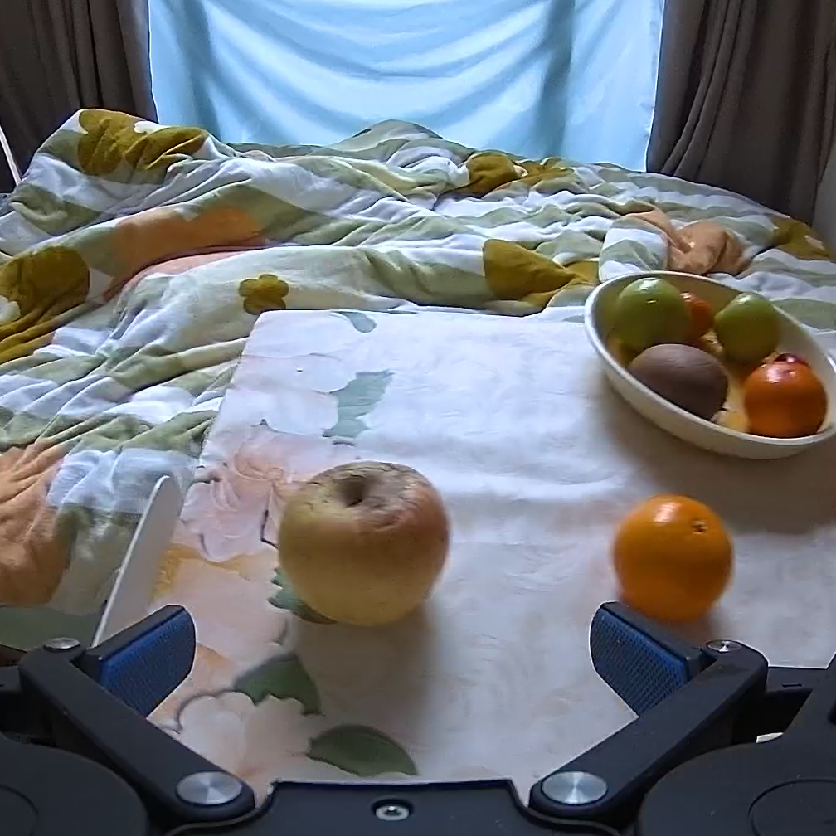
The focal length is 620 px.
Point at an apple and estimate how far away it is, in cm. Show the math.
Pixel: (362, 540)
Edges: (278, 543), (448, 543)
Span in the image = 448 - 278 = 170 px
Physical span ~ 6.6 cm
Depth = focal length * physical span / span in the image = 620 * 6.6 / 170 = 24.1 cm
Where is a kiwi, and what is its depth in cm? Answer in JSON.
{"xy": [684, 375], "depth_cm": 32.2}
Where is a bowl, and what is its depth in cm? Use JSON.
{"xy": [795, 337], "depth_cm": 38.4}
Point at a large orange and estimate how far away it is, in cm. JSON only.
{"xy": [671, 547], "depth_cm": 23.9}
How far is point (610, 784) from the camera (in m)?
0.062
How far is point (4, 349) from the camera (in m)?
0.731
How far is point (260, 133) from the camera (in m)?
1.402
